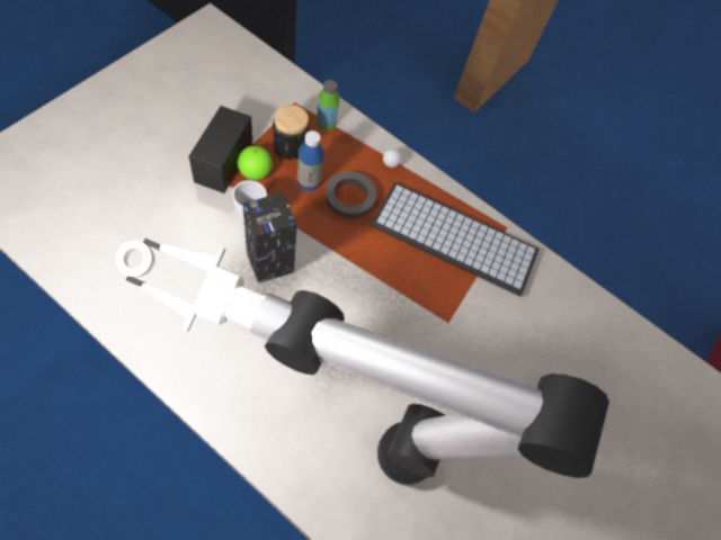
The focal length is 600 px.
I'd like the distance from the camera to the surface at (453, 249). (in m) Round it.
1.3 meters
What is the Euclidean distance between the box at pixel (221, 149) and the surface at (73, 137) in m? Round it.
0.4 meters
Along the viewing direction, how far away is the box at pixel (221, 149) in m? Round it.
1.2 meters
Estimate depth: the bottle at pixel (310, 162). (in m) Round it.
1.2 meters
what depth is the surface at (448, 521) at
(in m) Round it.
1.1 meters
